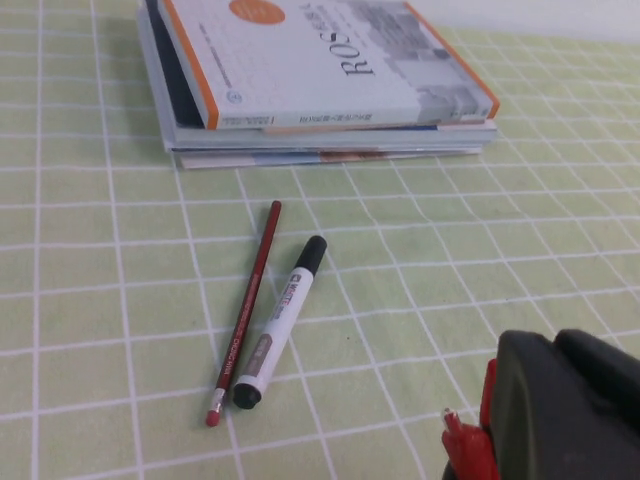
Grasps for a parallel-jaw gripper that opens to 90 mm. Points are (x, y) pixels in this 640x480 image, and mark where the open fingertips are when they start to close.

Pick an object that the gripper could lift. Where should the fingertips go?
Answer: [[257, 305], [312, 326]]

